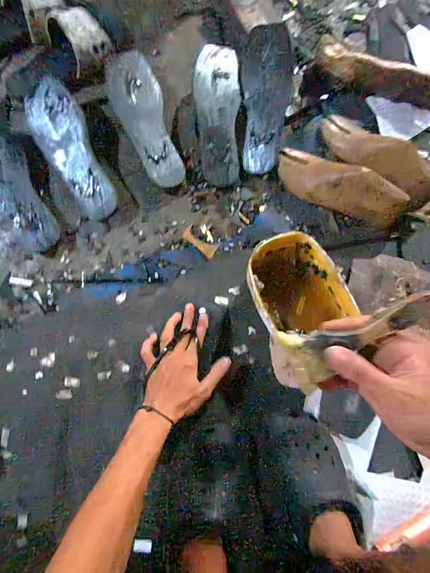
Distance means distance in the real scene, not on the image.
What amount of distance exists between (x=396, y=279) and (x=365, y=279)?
50 mm

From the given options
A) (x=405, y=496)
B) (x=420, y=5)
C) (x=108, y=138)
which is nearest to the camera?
(x=405, y=496)

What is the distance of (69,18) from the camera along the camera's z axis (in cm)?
57.0

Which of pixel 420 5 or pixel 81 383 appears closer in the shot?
pixel 81 383

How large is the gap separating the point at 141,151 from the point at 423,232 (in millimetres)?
551

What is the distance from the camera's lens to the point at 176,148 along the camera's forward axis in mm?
584

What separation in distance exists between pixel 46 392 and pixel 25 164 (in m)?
0.40

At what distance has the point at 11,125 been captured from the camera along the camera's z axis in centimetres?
55.5

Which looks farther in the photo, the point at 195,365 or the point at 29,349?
the point at 29,349

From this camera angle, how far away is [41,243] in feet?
1.85

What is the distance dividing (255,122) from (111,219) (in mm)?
324

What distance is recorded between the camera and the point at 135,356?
20.58 inches

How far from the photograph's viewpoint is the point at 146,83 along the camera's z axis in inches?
23.24

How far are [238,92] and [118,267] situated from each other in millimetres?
400

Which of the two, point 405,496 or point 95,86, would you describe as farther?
point 95,86

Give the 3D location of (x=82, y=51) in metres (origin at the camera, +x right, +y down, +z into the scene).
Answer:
(-0.245, -0.434, 0.573)

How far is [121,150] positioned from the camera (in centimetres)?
56.5

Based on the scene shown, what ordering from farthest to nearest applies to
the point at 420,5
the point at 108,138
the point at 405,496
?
the point at 420,5 → the point at 108,138 → the point at 405,496

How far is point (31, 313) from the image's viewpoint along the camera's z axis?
54.4cm

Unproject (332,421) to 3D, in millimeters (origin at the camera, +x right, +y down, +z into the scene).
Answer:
(192, 221, 510)

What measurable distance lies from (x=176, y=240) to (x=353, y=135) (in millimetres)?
384

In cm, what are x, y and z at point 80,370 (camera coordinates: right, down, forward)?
(-22.0, 13.8, 51.1)

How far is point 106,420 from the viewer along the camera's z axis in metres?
0.49
